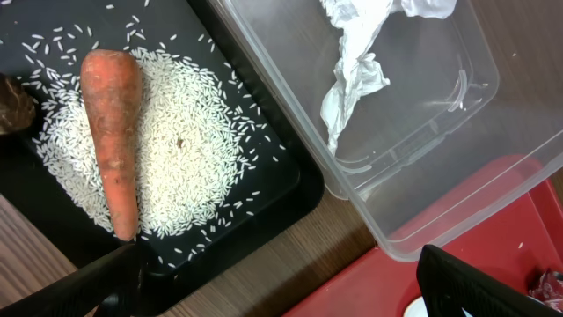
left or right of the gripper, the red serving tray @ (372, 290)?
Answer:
Right
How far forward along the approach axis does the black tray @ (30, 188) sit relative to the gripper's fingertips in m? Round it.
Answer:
0.11 m
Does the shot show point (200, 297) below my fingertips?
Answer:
Yes
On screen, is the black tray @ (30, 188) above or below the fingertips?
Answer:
Above
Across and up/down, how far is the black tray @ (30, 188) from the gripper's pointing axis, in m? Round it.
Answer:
0.19 m left, 0.04 m down
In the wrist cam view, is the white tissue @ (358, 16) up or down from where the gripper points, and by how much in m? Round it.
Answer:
0.07 m up
